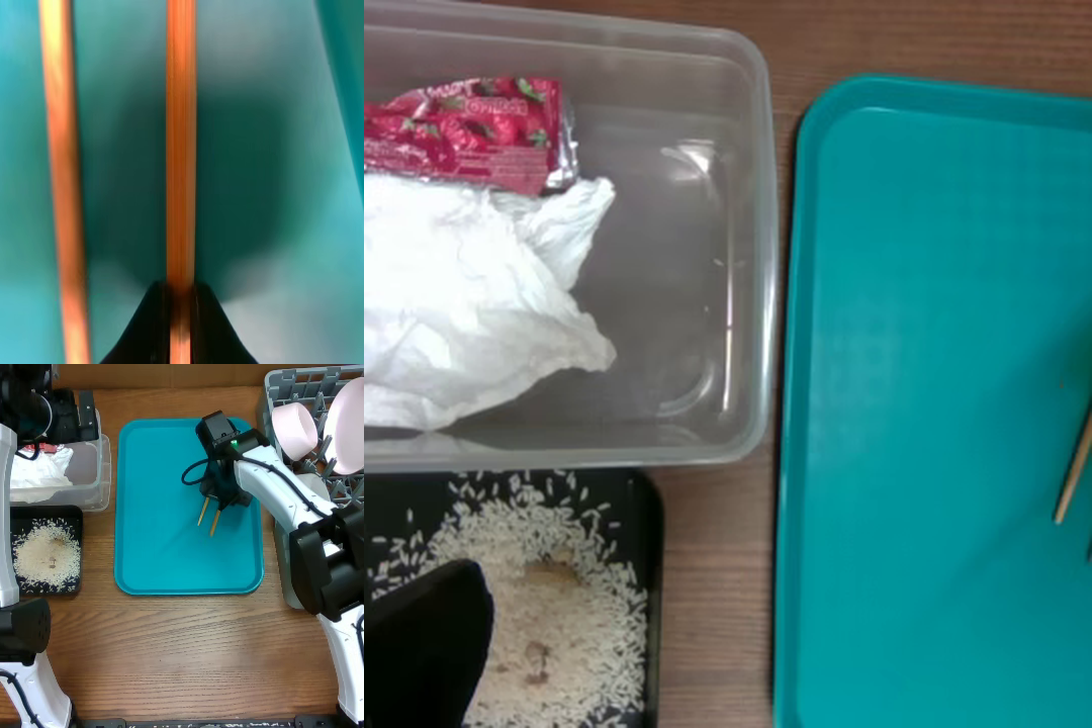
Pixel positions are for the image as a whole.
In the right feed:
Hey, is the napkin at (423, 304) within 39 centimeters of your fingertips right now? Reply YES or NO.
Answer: YES
